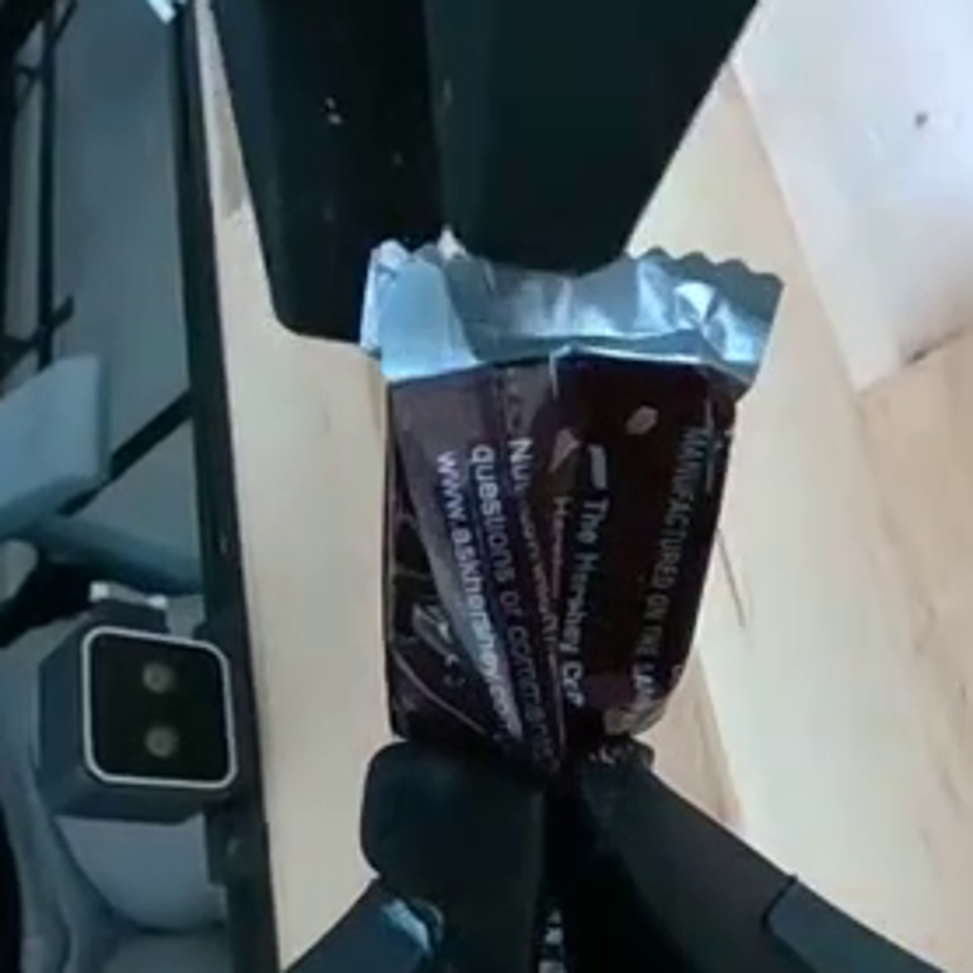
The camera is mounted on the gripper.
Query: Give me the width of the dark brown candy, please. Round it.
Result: It's about 3 cm across.
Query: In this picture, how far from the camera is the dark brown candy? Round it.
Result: The depth is 9 cm.
